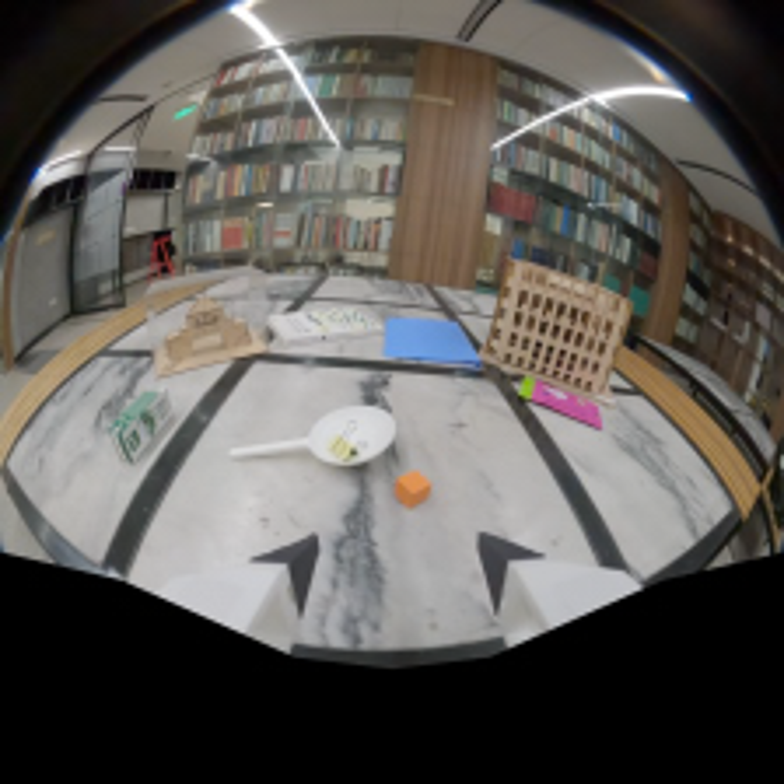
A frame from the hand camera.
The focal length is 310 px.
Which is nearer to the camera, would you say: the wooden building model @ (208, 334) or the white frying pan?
the white frying pan
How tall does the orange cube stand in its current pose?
28 millimetres
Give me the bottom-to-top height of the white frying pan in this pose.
37 millimetres
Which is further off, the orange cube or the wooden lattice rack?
the wooden lattice rack
